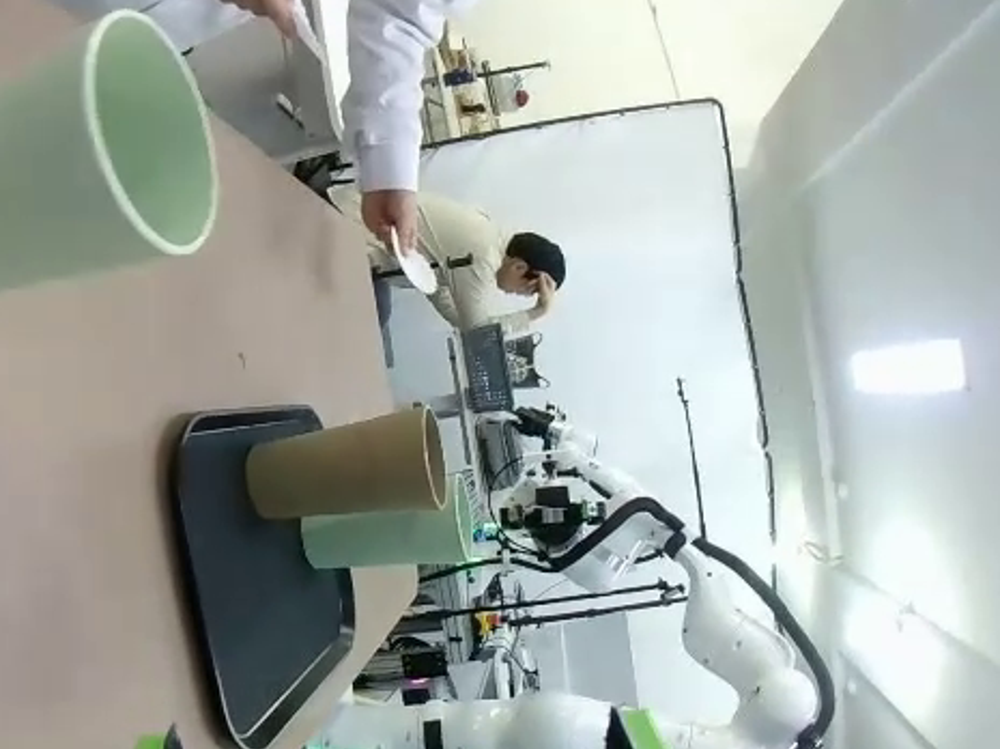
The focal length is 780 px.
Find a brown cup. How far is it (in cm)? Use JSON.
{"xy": [381, 461], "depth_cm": 60.2}
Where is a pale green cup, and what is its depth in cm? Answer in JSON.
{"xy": [80, 168], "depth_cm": 19.7}
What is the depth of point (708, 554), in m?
1.178
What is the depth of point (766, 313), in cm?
386.9
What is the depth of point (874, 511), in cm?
322.7
